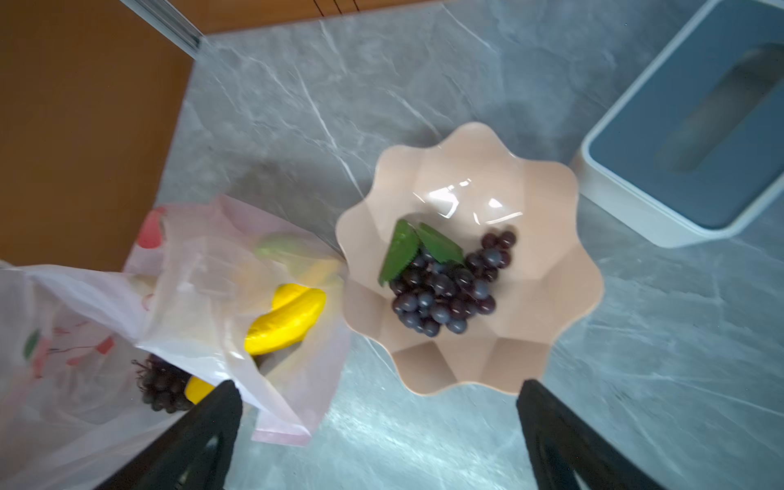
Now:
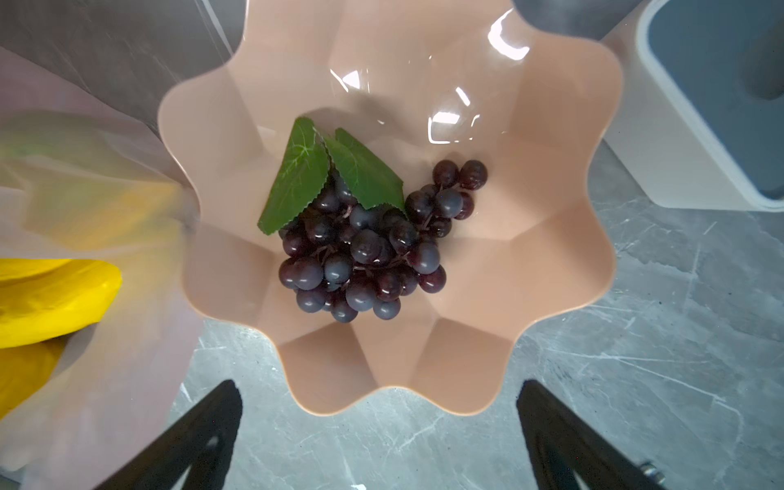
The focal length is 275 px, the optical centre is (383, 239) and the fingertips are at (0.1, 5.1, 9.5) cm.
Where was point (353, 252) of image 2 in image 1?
[434, 288]
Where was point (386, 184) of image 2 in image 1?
[451, 249]
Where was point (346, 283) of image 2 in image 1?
[431, 308]
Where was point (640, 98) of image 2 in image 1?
[602, 185]
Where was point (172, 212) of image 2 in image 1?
[337, 273]
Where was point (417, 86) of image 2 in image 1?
[464, 195]
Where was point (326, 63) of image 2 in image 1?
[412, 190]
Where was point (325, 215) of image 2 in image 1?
[417, 270]
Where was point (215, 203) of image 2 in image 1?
[356, 268]
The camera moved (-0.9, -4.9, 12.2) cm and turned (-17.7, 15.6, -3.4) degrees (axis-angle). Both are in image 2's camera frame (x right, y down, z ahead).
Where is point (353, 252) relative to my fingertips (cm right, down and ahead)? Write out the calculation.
In image 1: (434, 288)
Lens distortion: small, but non-square pixels can throw off triangulation
Estimated depth: about 15.6 cm
Right of the camera = (x - centre x) * depth / focal length = (353 - 383) * 15.6 / 275 = -1.7 cm
Down from the camera = (y - centre y) * depth / focal length = (252 - 239) * 15.6 / 275 = 0.7 cm
From the fingertips = (right, down, depth) - fingertips = (-1.7, 0.7, 15.6) - (0.1, 5.1, 9.5) = (-1.8, -4.4, 6.1) cm
Between the fingers? no
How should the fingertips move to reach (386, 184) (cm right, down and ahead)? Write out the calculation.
In image 1: (451, 249)
Lens distortion: small, but non-square pixels can throw off triangulation
Estimated depth: about 17.4 cm
Right of the camera: about 0.2 cm
Down from the camera: about -3.3 cm
From the fingertips = (right, down, depth) - fingertips = (0.2, -3.3, 17.4) - (0.1, 5.1, 9.5) = (0.1, -8.4, 7.9) cm
Between the fingers? no
